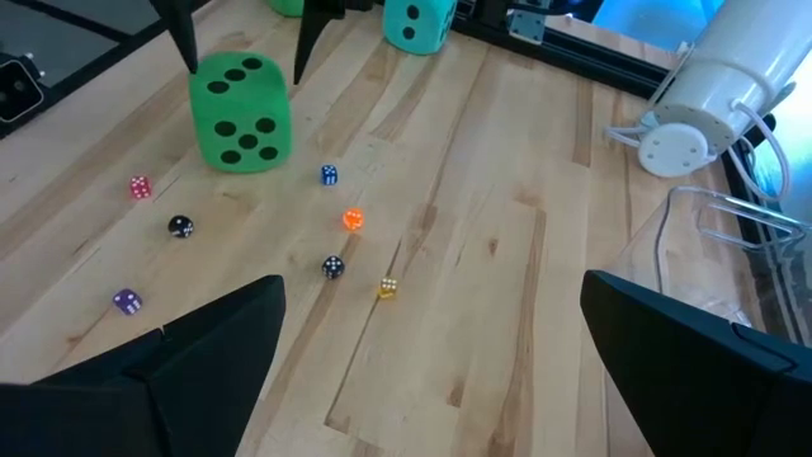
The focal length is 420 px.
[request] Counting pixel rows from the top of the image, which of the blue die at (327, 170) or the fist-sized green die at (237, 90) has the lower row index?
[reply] the fist-sized green die
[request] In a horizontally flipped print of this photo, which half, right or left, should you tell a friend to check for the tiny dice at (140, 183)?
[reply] right
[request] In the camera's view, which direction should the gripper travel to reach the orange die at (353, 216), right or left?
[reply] left
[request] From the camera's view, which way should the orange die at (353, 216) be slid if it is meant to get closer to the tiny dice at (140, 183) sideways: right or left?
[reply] left
